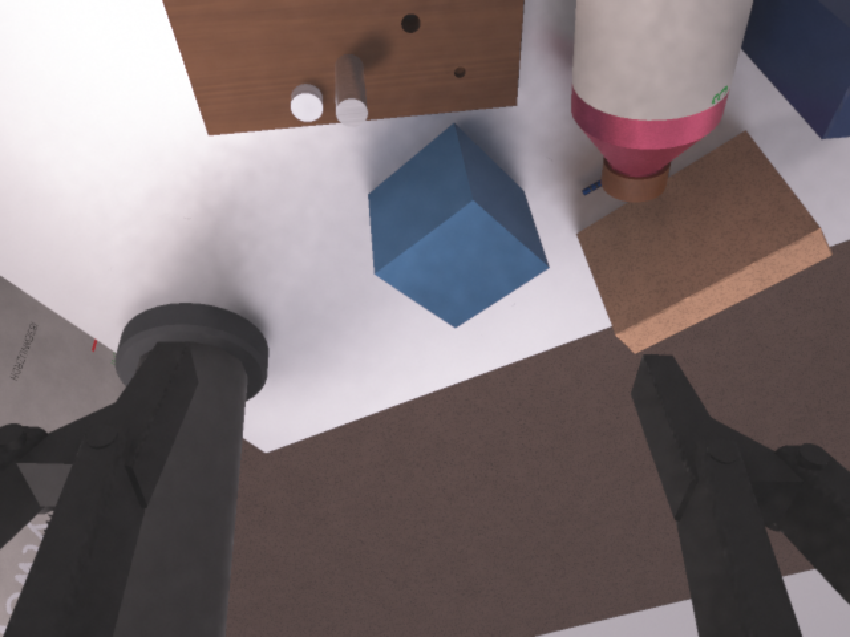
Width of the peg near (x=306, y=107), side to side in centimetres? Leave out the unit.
1.3
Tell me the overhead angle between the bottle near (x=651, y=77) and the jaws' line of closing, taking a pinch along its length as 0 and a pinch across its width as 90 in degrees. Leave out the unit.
82
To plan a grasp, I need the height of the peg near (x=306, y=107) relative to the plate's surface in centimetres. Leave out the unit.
0.8
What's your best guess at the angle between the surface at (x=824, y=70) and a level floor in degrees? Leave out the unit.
90
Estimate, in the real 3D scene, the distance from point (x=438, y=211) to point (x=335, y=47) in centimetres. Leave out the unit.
7.9
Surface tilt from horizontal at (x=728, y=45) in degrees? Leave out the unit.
32
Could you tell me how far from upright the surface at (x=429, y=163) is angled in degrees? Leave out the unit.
0
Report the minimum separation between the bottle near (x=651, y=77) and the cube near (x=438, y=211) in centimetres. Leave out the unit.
3.7
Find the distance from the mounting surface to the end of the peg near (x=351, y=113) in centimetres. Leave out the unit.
3.5
